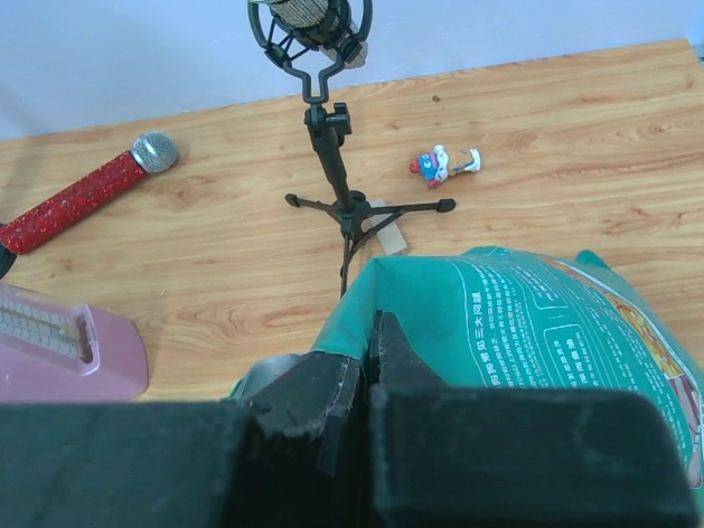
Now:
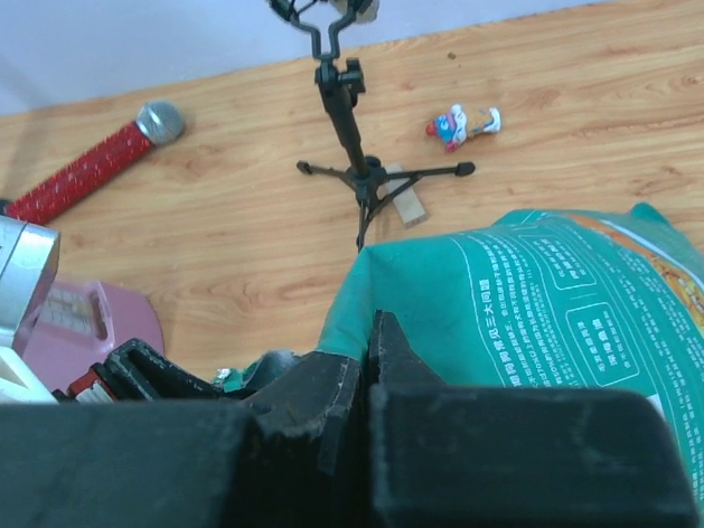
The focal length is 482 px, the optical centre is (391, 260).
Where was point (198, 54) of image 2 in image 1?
[195, 89]
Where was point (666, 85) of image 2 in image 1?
[634, 132]
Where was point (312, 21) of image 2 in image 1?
[304, 68]
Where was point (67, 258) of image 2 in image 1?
[56, 282]
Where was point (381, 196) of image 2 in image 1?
[365, 229]
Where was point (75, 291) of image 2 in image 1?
[63, 314]
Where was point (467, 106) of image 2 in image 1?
[449, 147]
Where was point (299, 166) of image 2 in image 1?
[287, 198]
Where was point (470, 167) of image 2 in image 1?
[451, 203]
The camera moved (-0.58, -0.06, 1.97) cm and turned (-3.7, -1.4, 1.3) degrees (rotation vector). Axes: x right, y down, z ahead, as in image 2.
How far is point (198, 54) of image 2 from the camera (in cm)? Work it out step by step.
Same point in image 1: (195, 89)
Lens distortion: small
With the camera's turn undone = (195, 89) rotated by (3.7, 1.4, -1.3) degrees = (200, 59)
Shift in y = 59 - 54 = 5 px, too small to triangulate
Estimated depth: about 63.4 cm
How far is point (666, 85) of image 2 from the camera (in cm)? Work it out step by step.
Same point in image 1: (634, 132)
Lens distortion: small
With the camera's turn undone = (634, 132) rotated by (3.7, 1.4, -1.3) degrees = (651, 90)
Shift in x = 651 - 666 = -15 px
Pixels from centre = 651 - 391 = 260 px
Depth = (focal length * move right - pixels from centre * move ahead) / shift = (482 * (-0.58) - 260 * 1.97) / (-15) = (-279.56 - 512.2) / (-15) = -791.76 / (-15) = 52.8 cm
